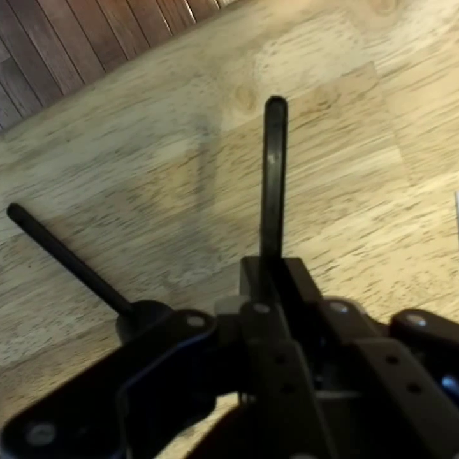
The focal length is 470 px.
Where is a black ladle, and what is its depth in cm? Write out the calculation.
Position in the image: (274, 179)
Endpoints: (270, 260), (276, 95)
Span in the image = sqrt((276 - 270)^2 + (260 - 95)^2) = 165 px
True span ≈ 5.7 cm
Depth = focal length * true span / span in the image = 470 * 5.7 / 165 = 16.2 cm
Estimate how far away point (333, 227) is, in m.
0.233
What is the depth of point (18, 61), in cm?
109.2
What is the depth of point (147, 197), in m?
0.225
